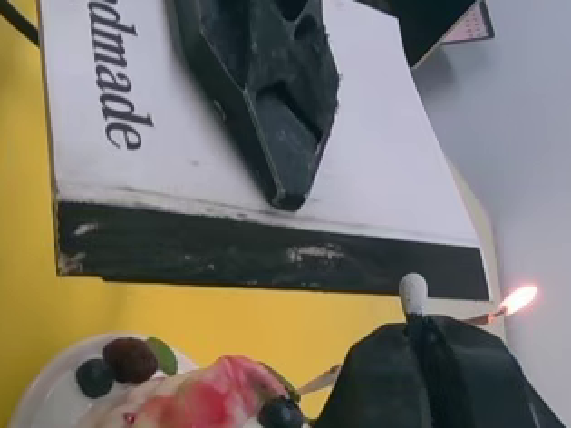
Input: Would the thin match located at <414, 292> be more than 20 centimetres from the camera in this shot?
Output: No.
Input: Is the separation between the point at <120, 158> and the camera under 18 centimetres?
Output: Yes.
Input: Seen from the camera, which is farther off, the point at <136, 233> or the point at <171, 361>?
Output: The point at <171, 361>.
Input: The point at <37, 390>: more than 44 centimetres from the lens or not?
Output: No.
